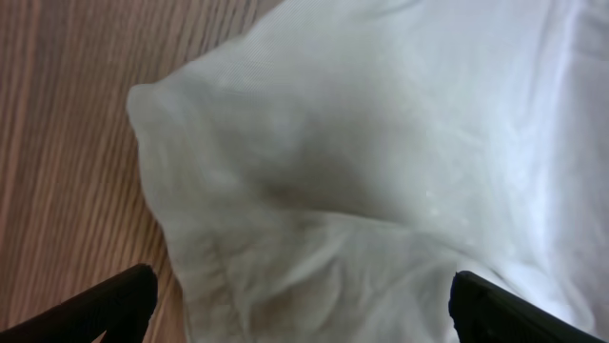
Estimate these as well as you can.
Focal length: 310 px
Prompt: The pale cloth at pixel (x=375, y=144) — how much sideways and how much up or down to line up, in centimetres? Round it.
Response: Right 4 centimeters, then up 2 centimeters.

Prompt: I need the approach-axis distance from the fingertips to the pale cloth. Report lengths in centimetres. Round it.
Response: 8 centimeters.

